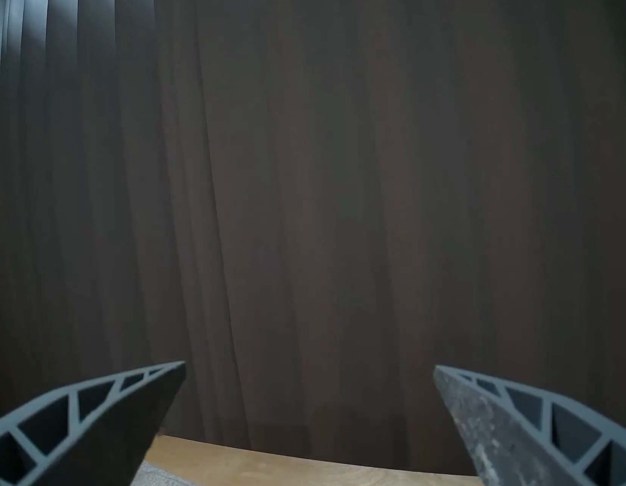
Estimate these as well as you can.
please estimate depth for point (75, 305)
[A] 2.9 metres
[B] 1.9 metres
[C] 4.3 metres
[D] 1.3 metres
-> D
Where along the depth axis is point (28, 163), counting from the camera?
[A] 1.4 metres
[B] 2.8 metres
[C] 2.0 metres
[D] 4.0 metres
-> A
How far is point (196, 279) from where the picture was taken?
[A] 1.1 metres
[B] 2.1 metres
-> A
